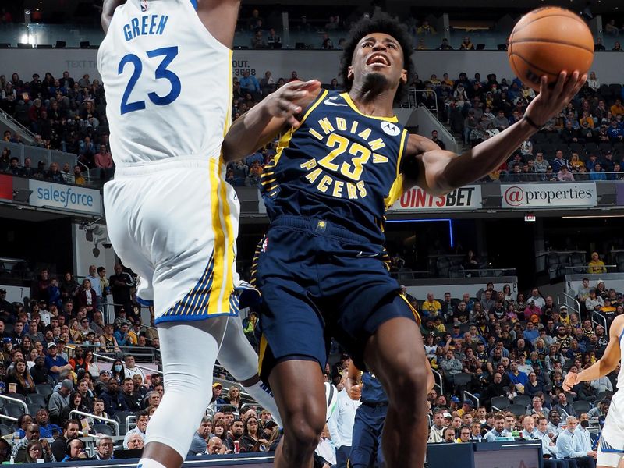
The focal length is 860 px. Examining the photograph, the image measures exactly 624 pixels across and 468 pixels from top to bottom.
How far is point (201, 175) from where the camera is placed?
11.4 feet

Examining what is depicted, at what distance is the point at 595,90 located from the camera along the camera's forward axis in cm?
2939

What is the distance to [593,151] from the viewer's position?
2667 cm

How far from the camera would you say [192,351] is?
3.27 metres

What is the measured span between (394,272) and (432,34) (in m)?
9.73

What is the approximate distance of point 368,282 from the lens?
3893 millimetres

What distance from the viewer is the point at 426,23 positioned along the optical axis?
3097cm

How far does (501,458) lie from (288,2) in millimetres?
23929

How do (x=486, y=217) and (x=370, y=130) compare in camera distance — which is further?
(x=486, y=217)

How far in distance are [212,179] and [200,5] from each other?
75 centimetres

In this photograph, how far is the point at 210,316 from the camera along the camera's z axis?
331 cm

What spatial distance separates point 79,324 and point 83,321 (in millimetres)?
74

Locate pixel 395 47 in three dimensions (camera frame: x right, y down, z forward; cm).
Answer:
(43, -96, 446)

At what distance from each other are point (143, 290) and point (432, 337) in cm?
1658

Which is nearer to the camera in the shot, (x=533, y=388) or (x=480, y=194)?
(x=533, y=388)

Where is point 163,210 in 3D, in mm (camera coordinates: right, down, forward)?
(-574, -92, 3326)

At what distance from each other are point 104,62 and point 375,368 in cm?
178

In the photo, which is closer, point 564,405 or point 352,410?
point 352,410

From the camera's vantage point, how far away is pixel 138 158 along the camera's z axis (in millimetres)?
3506

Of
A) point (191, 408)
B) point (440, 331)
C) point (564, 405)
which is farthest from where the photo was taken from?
point (440, 331)

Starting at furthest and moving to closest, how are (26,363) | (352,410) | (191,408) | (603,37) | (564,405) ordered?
1. (603,37)
2. (564,405)
3. (26,363)
4. (352,410)
5. (191,408)

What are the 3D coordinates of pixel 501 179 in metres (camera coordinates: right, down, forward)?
(5.54, -1.61, 25.23)

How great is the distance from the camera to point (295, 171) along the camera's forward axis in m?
4.08
